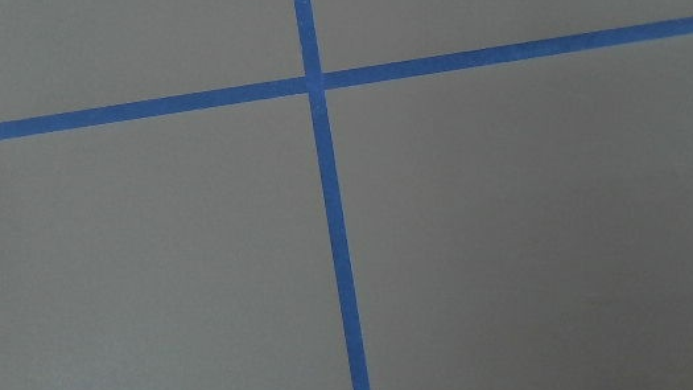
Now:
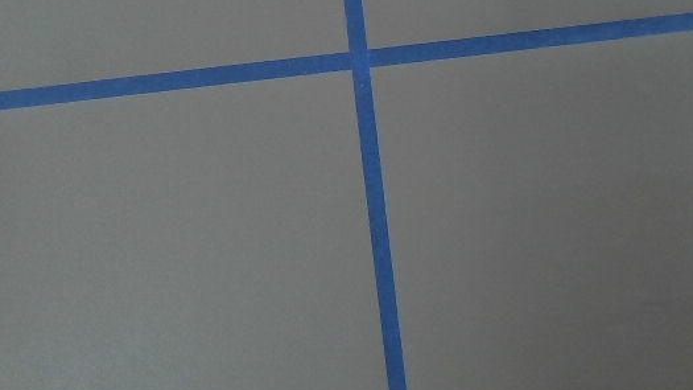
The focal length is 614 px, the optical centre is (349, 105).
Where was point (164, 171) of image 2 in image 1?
[137, 193]
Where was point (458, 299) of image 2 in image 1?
[416, 304]
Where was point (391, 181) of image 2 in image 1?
[348, 195]
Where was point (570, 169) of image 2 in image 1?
[516, 178]
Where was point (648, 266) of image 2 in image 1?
[594, 267]
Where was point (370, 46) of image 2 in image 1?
[324, 70]
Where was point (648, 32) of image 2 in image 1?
[583, 47]
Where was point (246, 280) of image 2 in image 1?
[216, 293]
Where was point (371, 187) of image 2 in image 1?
[330, 201]
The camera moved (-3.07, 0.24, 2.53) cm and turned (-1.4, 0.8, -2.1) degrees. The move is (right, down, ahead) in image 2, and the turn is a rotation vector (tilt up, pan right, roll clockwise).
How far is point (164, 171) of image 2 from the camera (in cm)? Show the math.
In image 1: (137, 193)
Lens distortion: small
Without the rotation = (137, 193) rotated by (1.4, -0.8, 2.1) degrees = (125, 170)
Shift in x = 125 - 164 = -39 px
Pixels from centre = 125 - 349 = -224 px
Depth = (focal length * move right - pixels from centre * move ahead) / shift = (614 * (-3.07) - (-224) * 2.53) / (-39) = (-1884.98 - (-566.72)) / (-39) = -1318.26 / (-39) = 33.8 cm
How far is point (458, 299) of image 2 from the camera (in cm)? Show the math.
In image 1: (416, 304)
Lens distortion: small
Without the rotation = (416, 304) rotated by (1.4, -0.8, 2.1) degrees = (400, 289)
Shift in x = 400 - 458 = -58 px
Pixels from centre = 400 - 349 = 51 px
Depth = (focal length * move right - pixels from centre * move ahead) / shift = (614 * (-3.07) - 51 * 2.53) / (-58) = (-1884.98 - 129.03) / (-58) = -2014.01 / (-58) = 34.7 cm
